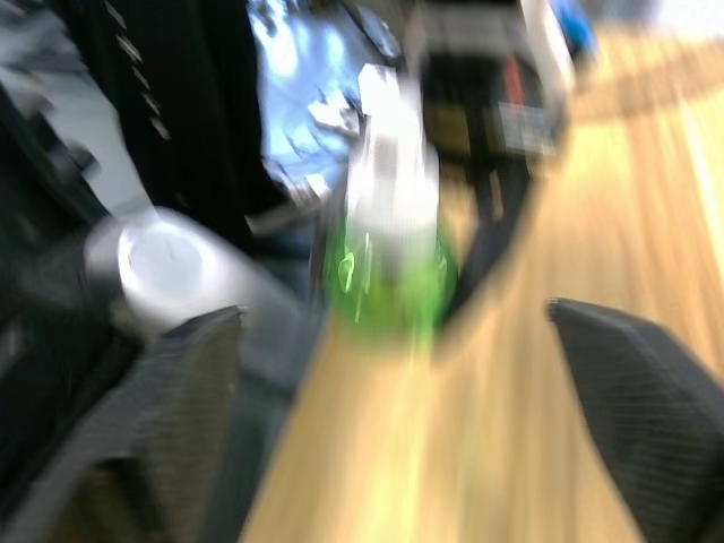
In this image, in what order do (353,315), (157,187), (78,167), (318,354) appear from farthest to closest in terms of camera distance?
(157,187)
(78,167)
(318,354)
(353,315)

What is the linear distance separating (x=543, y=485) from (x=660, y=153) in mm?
278

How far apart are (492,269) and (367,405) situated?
4.79 inches

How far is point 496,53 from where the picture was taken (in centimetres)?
14.8

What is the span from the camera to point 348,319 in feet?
0.461

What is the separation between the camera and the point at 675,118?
1.204 ft

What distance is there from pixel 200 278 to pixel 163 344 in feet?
0.989

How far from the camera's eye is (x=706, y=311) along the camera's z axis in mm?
250

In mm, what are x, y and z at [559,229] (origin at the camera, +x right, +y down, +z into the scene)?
(132, -30, 295)

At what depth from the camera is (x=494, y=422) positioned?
0.220 m

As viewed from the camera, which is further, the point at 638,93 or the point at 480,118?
the point at 638,93

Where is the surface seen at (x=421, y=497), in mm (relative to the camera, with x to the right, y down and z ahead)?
(27, 102, 202)

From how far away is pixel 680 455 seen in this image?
6.2cm

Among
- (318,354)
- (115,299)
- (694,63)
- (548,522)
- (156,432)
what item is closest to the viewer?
(156,432)

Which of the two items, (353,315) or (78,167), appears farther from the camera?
(78,167)

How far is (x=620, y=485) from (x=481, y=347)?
17.2 cm

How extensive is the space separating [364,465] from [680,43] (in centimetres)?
51.4

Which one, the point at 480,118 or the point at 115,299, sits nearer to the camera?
the point at 480,118

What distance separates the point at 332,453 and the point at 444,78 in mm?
175

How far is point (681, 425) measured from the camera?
0.062 meters

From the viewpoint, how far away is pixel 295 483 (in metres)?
0.212

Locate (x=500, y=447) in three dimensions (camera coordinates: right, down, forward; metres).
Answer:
(0.067, 0.084, 0.213)

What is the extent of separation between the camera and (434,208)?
119mm
